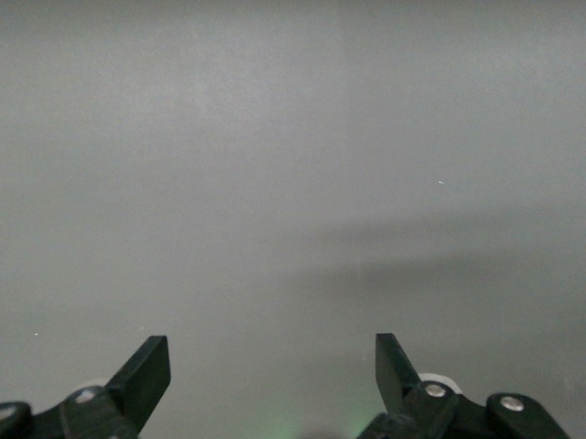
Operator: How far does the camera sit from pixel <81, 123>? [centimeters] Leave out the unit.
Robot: 53.7
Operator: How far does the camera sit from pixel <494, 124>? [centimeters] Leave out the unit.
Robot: 53.3
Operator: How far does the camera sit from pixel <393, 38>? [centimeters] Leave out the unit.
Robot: 50.8
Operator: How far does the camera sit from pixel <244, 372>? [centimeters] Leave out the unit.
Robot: 62.9
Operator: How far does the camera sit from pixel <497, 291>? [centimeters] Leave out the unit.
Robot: 59.1
